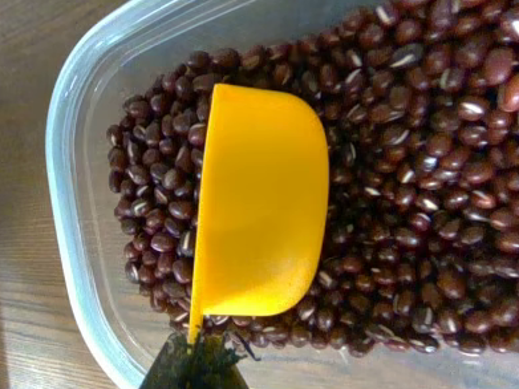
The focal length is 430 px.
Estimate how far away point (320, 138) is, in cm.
10.5
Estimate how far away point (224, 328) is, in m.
0.127
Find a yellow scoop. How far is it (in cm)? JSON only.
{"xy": [266, 177], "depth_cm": 9.8}
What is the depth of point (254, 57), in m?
0.125
